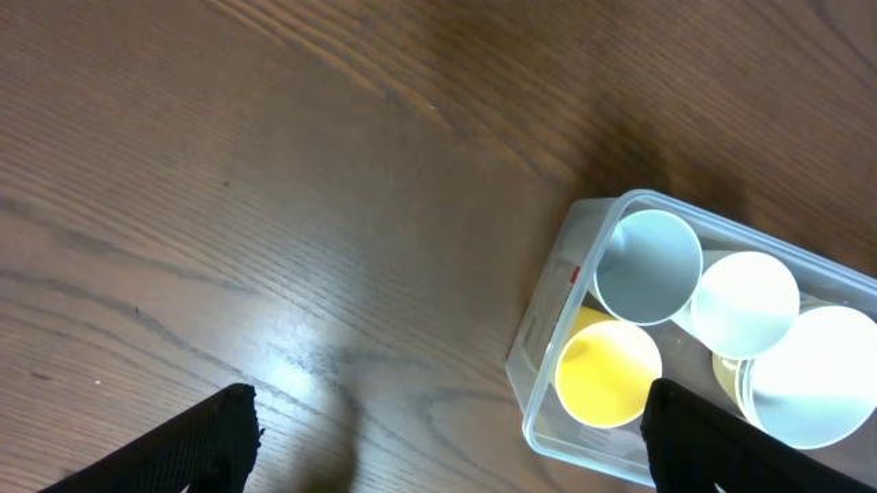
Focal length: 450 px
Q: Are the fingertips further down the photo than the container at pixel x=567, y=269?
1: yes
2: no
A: 1
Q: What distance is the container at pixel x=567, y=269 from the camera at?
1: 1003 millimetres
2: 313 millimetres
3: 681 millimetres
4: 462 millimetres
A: 2
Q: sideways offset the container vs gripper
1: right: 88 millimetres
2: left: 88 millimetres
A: 1
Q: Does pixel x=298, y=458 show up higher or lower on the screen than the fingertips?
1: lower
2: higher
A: 1
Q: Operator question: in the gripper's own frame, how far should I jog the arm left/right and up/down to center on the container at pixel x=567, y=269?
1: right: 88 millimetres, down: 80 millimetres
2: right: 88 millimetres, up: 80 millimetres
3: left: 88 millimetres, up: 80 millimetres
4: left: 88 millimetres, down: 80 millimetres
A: 1
